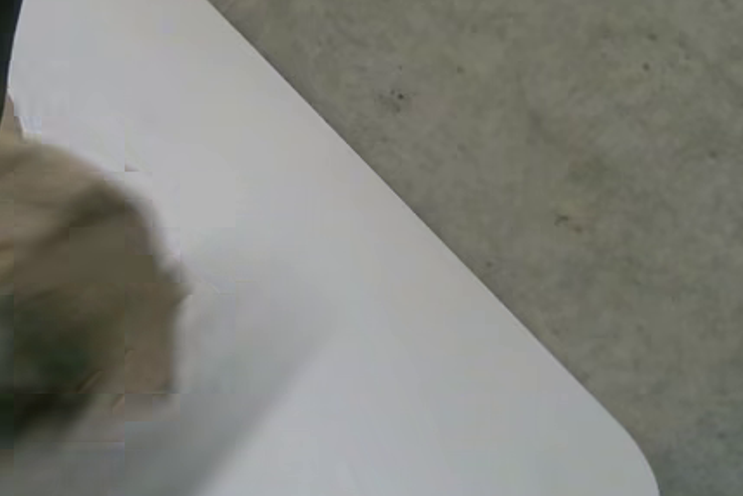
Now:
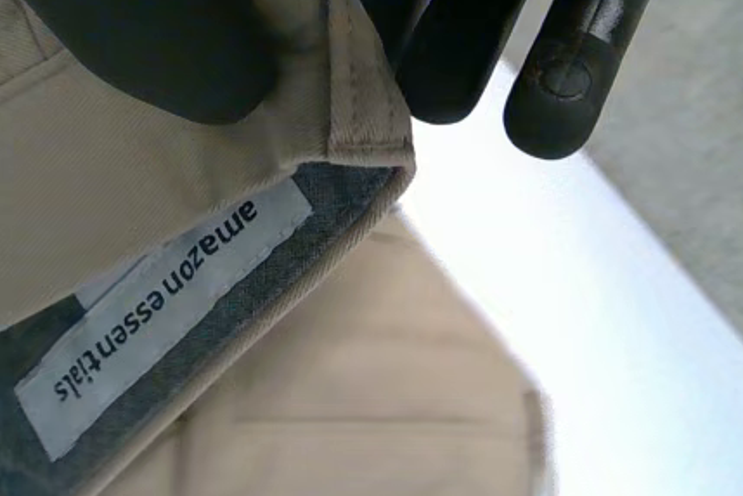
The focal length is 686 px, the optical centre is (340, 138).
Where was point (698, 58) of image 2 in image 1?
[487, 97]
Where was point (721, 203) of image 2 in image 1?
[523, 232]
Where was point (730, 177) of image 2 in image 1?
[528, 207]
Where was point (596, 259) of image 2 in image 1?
[402, 299]
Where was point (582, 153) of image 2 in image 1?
[396, 195]
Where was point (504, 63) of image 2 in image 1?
[315, 114]
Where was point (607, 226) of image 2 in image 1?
[416, 265]
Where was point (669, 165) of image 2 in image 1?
[474, 200]
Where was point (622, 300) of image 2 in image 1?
[428, 338]
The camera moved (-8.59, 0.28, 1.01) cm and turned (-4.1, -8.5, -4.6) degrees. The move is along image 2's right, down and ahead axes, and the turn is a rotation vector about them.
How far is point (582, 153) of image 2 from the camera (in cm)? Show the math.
In image 1: (396, 195)
Lens distortion: small
Without the rotation = (396, 195) rotated by (4.1, 8.5, 4.6) degrees = (497, 155)
Disparity in x = 497 - 582 = -85 px
Pixels from centre = 497 - 340 = 157 px
Depth = (focal length * move right - pixels from centre * move ahead) / disparity = (686 * (-8.59) - 157 * 1.01) / (-85) = (-5892.74 - 158.57) / (-85) = -6051.31 / (-85) = 71.2 cm
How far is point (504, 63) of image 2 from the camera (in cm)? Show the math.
In image 1: (315, 114)
Lens distortion: small
Without the rotation = (315, 114) rotated by (4.1, 8.5, 4.6) degrees = (421, 66)
Disparity in x = 421 - 504 = -83 px
Pixels from centre = 421 - 340 = 81 px
Depth = (focal length * move right - pixels from centre * move ahead) / disparity = (686 * (-8.59) - 81 * 1.01) / (-83) = (-5892.74 - 81.81) / (-83) = -5974.55 / (-83) = 72.0 cm
